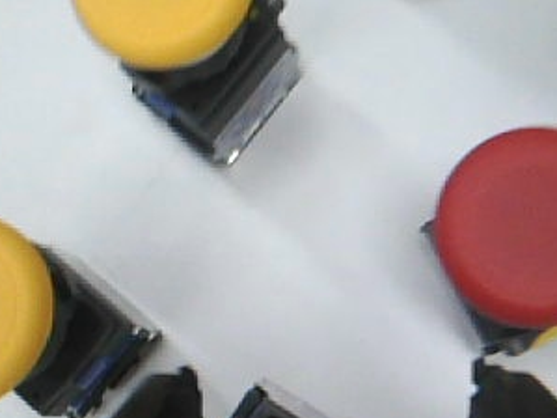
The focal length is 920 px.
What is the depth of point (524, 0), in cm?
25.8
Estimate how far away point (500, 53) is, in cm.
25.6
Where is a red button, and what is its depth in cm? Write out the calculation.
Location: (535, 224)
Edges: (534, 129), (534, 327)
Apparent size = 327 - 129 = 198 px
True size ≈ 3.7 cm
Depth = focal length × true size / apparent size = 920 × 3.7 / 198 = 17.2 cm
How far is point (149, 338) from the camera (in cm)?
24.0
